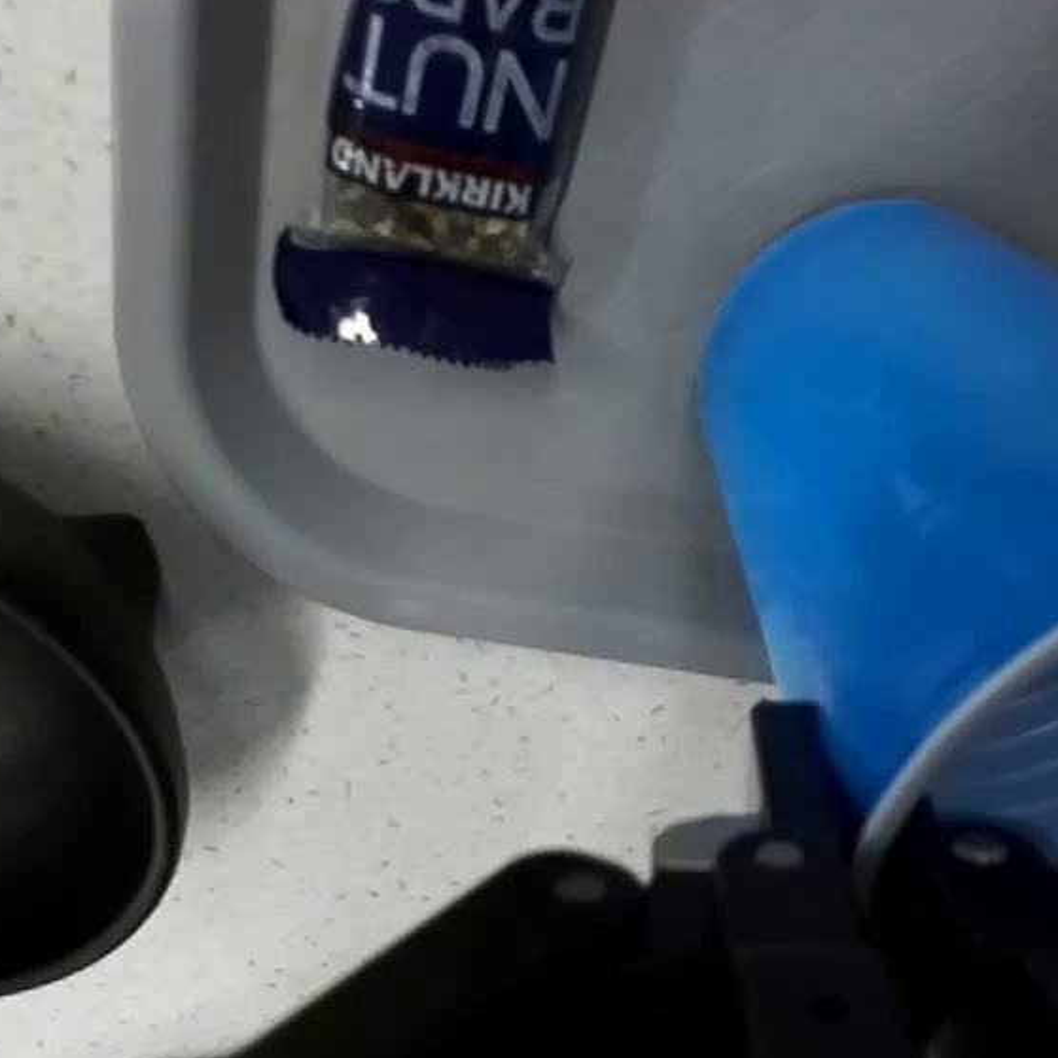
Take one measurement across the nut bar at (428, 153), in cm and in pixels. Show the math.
True size: about 3.6 cm
Edge pixels: (327, 136), (568, 178)
Apparent size = sqrt((568 - 327)^2 + (178 - 136)^2) = 245 px
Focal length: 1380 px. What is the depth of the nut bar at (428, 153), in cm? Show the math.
Distance = focal length * true size / apparent size = 1380 * 3.6 / 245 = 20.3 cm
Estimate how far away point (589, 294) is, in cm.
23.6
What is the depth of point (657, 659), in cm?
27.1
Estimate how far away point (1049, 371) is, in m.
0.157
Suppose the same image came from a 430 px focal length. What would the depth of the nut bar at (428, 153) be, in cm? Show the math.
Distance = focal length * true size / apparent size = 430 * 3.6 / 245 = 6.3 cm
